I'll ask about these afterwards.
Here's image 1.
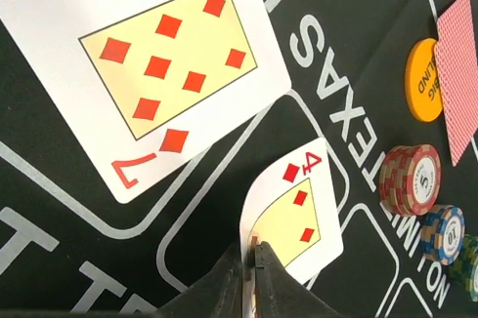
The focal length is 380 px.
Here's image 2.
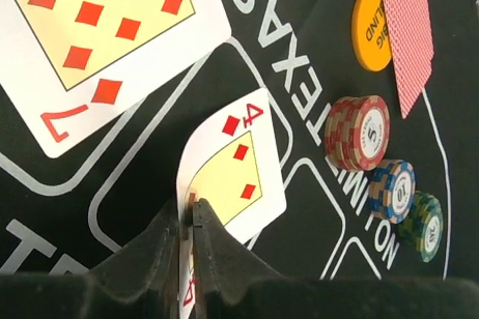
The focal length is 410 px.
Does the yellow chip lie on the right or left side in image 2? right
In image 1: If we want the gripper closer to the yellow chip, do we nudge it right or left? right
